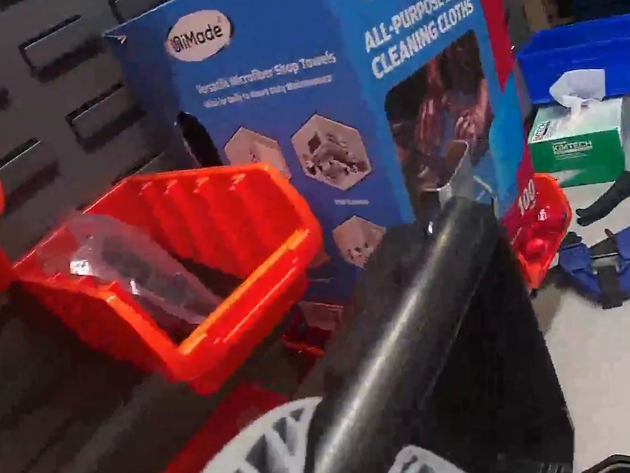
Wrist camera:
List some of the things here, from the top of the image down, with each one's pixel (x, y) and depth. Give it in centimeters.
- green tissue box: [586, 146], 65.5 cm
- red plastic bin: [248, 222], 28.7 cm
- clear plastic bag: [112, 251], 24.6 cm

